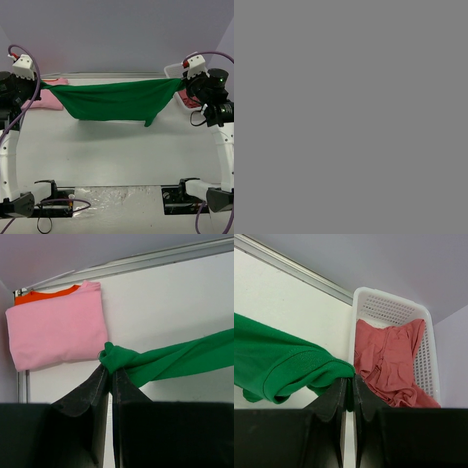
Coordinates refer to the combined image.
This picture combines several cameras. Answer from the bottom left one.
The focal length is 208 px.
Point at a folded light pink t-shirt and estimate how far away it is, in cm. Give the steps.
Position in the image: (55, 331)
Edge pixels: (8, 333), (103, 317)
Size in the image = √((103 - 8)² + (333 - 317)²) = 96 px
True size ≈ 24.9 cm
Distance = focal length × true size / size in the image = 208 × 24.9 / 96 = 53.9 cm
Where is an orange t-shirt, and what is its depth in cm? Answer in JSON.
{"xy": [42, 295], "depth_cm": 61.4}
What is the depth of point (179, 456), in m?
0.030
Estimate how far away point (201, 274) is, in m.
0.621
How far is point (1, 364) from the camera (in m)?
0.535
